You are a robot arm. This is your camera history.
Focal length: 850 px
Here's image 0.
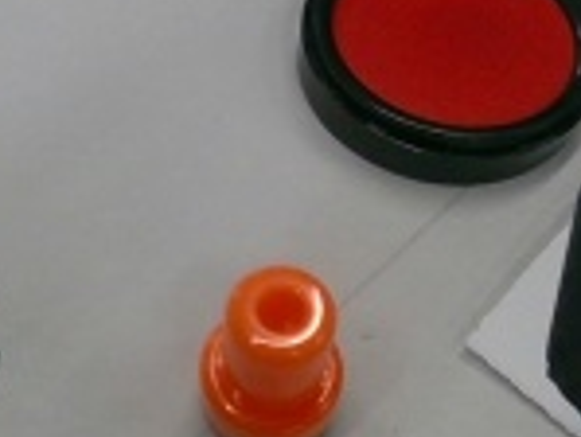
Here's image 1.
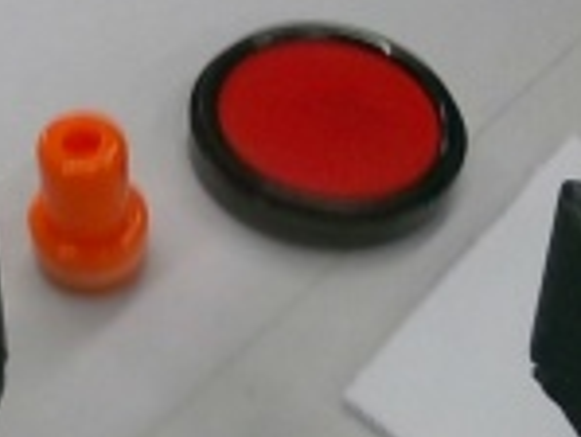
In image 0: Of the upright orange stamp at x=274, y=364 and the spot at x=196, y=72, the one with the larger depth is the spot at x=196, y=72.
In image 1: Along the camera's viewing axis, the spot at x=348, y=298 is 19.5 centimetres out.
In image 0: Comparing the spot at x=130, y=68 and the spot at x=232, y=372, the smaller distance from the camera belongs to the spot at x=232, y=372.
